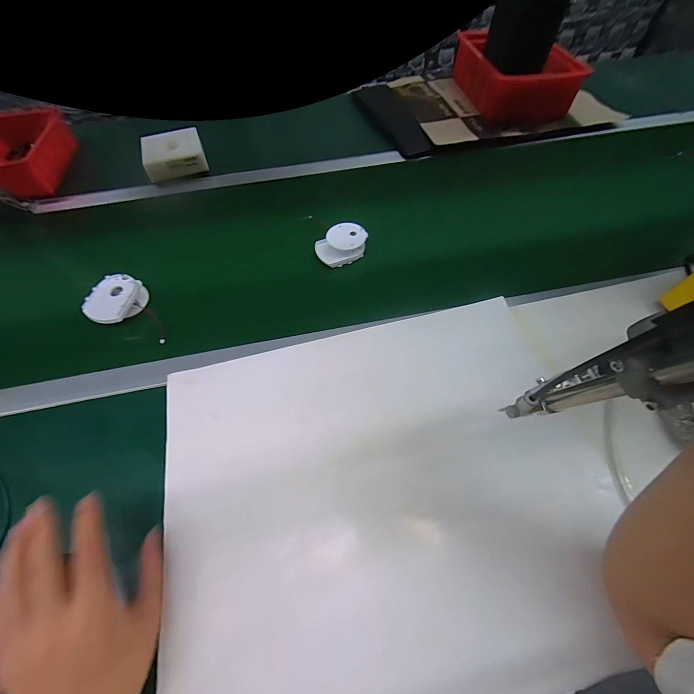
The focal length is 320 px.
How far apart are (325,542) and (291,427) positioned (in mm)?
151

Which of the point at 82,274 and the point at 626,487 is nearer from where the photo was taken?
the point at 626,487

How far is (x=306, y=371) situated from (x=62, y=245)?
62.3 cm

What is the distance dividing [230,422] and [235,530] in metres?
0.126

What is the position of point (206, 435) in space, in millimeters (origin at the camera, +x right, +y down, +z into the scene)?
(-176, 110, 400)

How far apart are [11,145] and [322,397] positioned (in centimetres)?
95.5

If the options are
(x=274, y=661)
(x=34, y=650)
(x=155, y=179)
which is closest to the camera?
(x=34, y=650)

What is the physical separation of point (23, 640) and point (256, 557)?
0.635 feet

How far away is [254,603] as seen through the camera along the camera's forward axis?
0.345 metres

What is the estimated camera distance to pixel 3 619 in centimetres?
22.8

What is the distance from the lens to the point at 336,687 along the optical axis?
323 mm

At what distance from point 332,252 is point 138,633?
19.41 inches

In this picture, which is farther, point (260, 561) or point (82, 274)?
point (82, 274)

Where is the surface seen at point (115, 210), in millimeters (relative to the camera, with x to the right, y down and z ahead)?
(-470, -278, 650)

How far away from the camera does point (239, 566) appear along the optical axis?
0.357 m

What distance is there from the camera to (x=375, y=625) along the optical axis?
0.362 meters

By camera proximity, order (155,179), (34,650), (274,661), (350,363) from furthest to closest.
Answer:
(155,179) > (350,363) > (274,661) > (34,650)

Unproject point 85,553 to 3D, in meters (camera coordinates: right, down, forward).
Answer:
(-0.212, 0.168, 0.260)

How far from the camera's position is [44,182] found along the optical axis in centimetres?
63.8

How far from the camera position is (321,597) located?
1.217 ft

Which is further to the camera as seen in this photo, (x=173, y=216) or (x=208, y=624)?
(x=173, y=216)

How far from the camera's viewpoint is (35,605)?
0.232 metres

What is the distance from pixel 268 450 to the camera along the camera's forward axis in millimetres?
430
